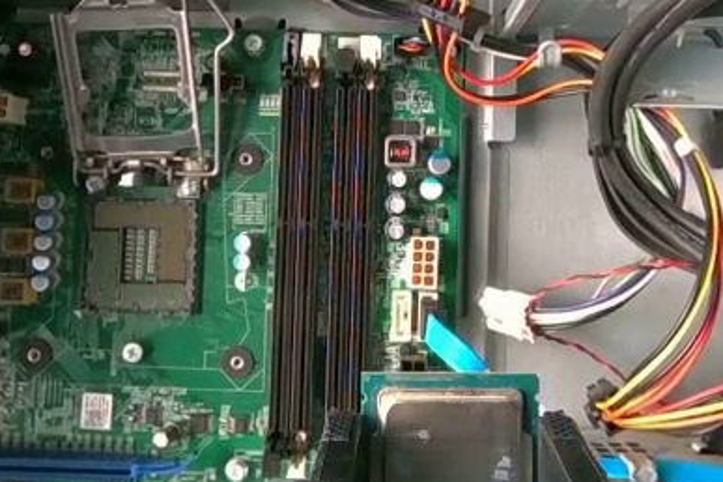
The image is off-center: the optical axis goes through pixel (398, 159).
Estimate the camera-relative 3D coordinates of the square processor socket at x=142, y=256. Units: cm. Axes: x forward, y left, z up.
27.1, 9.4, -3.6
